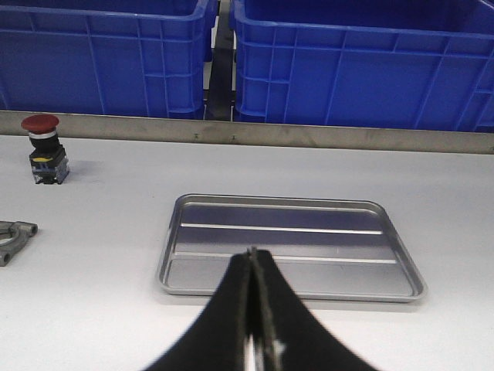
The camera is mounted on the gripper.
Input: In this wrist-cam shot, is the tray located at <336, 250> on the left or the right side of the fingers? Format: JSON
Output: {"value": "right"}
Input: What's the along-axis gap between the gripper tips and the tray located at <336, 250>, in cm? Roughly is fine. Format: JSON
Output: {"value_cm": 23}
